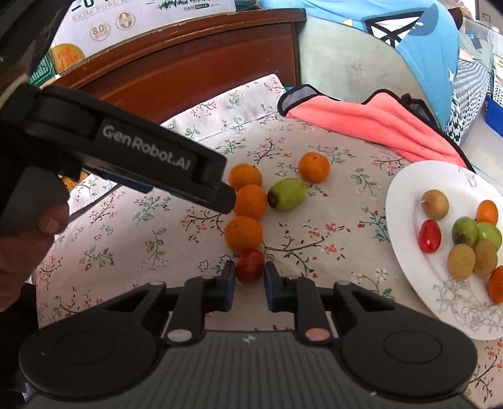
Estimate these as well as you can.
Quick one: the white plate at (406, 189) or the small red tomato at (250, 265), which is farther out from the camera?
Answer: the white plate
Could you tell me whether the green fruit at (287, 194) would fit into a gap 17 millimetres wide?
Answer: no
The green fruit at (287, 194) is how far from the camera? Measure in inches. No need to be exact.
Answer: 8 inches
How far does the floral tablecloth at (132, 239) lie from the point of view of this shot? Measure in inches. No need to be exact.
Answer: 9 inches
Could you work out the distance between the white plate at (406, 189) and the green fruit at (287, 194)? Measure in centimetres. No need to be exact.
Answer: 12 centimetres
